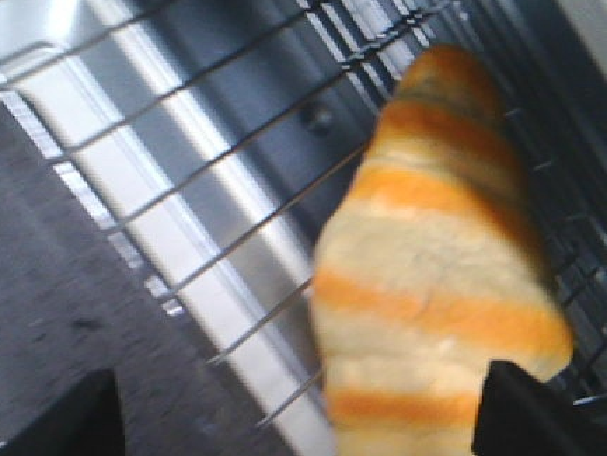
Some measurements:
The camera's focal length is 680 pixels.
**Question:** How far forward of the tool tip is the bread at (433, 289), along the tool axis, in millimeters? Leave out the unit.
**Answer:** 68

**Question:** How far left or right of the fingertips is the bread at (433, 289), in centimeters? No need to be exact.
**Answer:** 3 right

